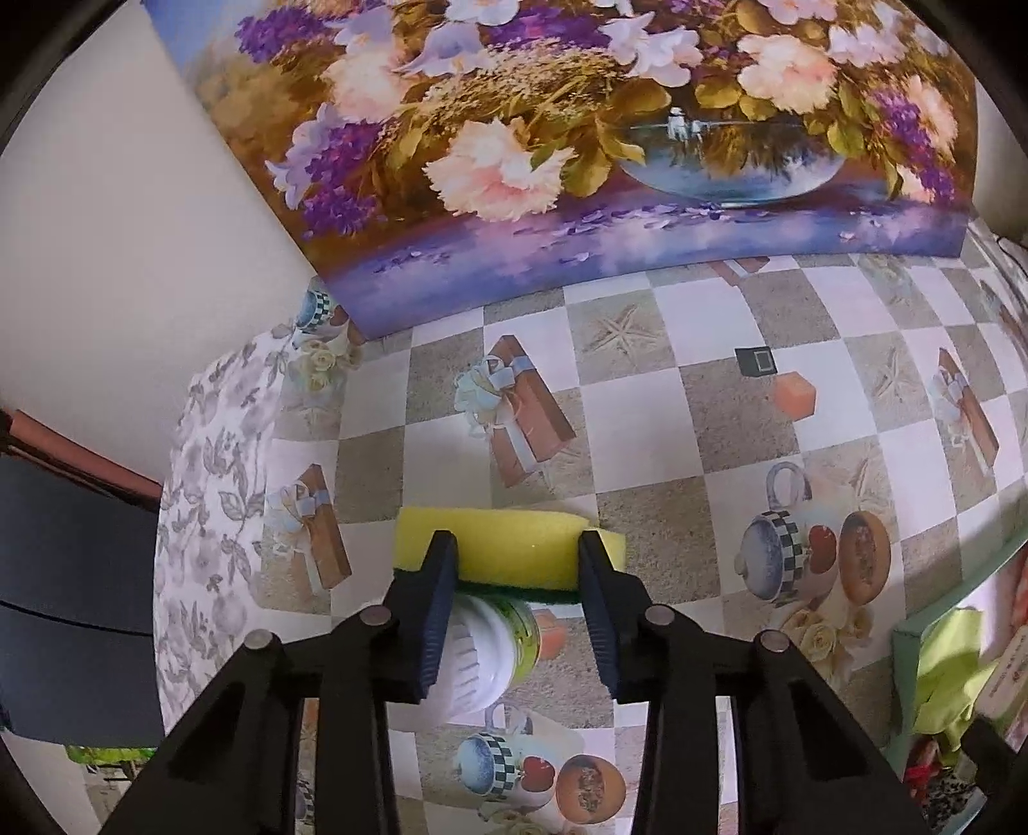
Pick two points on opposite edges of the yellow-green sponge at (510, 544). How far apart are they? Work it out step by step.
Actual span ≈ 2.6 cm
Edge pixels: (507, 590), (513, 509)
Apparent span = √((513 - 507)² + (590 - 509)²) = 81 px
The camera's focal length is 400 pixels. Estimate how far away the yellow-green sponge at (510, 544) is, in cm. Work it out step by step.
Distance = focal length · actual span / apparent span = 400 · 2.6 / 81 = 12.8 cm
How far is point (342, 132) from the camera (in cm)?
16.6
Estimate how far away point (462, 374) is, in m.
0.271
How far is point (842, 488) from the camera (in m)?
0.164
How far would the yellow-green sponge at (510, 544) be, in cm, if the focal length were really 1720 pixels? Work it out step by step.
Distance = focal length · actual span / apparent span = 1720 · 2.6 / 81 = 55.2 cm
